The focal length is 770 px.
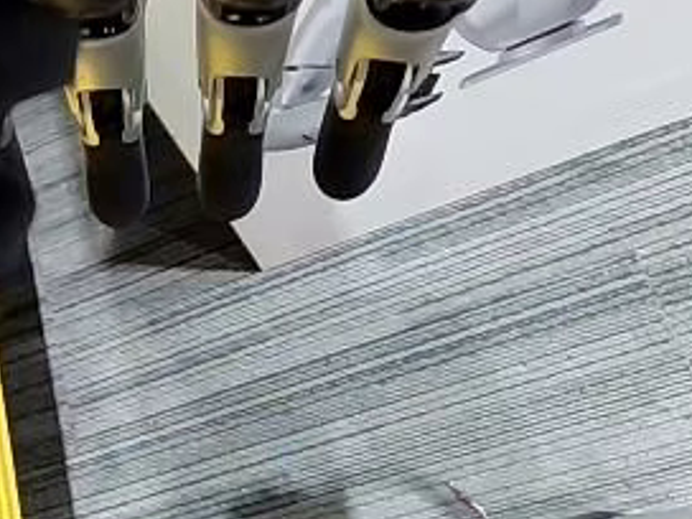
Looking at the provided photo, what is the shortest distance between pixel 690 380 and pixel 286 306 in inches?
11.29

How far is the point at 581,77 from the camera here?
1.759ft

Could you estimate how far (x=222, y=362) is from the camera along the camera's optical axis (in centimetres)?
63.2

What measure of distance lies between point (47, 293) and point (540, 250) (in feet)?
1.384

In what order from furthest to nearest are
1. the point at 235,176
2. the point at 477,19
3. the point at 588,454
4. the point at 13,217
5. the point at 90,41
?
the point at 588,454, the point at 477,19, the point at 235,176, the point at 90,41, the point at 13,217

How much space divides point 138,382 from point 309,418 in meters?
0.152

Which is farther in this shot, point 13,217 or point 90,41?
point 90,41

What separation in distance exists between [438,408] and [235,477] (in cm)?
16.7

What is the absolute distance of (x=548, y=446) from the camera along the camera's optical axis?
1.880 feet

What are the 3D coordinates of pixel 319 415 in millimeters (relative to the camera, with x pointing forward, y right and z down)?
(606, -21, 123)

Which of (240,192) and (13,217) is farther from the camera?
(240,192)

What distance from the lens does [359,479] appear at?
0.587 m

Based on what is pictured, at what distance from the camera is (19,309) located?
2.237 ft

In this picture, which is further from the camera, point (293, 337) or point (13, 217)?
point (293, 337)

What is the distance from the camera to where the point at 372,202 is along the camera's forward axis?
0.600 metres

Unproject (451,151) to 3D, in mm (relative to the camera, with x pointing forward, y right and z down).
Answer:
(573, 69, -73)

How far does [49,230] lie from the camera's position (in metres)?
0.700

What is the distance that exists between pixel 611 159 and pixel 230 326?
31.5cm

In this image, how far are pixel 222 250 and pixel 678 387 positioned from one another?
35.1cm

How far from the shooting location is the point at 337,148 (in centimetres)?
17.1

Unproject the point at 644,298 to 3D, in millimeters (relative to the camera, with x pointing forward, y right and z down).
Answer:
(600, 204, 30)

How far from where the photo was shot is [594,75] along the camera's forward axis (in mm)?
538

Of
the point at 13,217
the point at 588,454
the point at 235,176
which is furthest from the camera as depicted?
the point at 588,454
